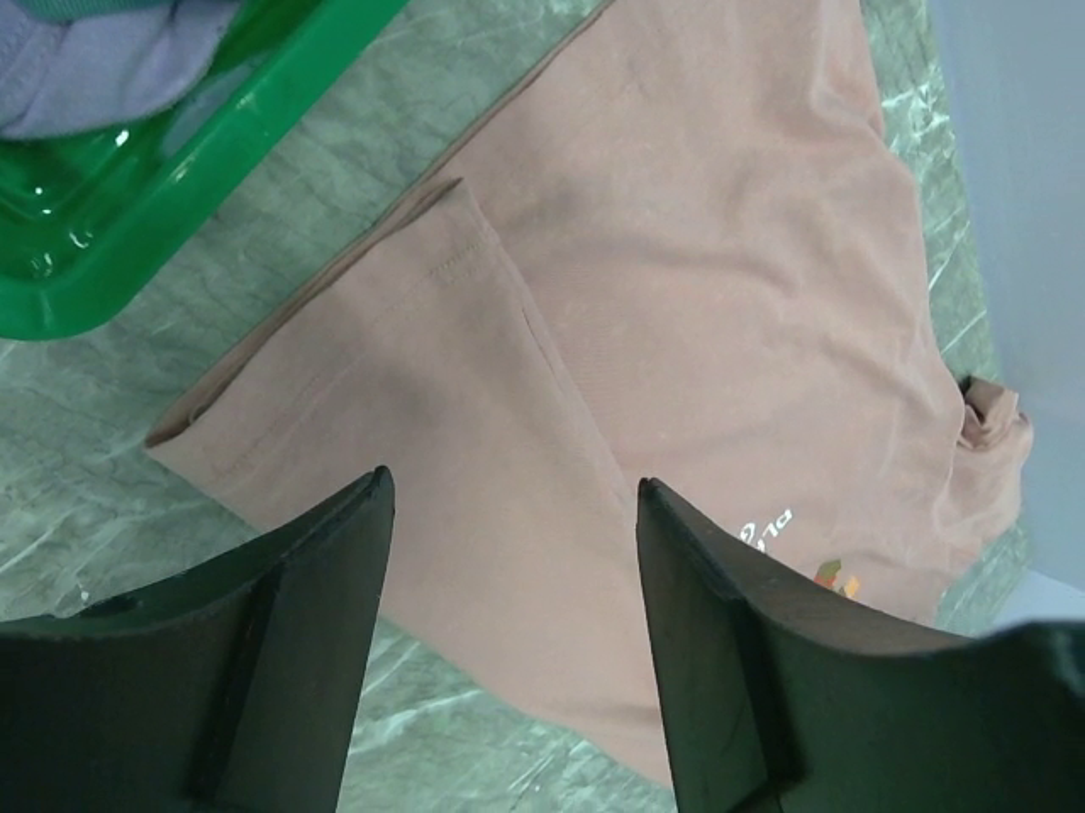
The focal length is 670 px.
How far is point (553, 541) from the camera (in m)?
0.308
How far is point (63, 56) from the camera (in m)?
0.146
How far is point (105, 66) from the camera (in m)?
0.150
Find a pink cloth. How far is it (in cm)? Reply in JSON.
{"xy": [690, 312], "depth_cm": 31.0}
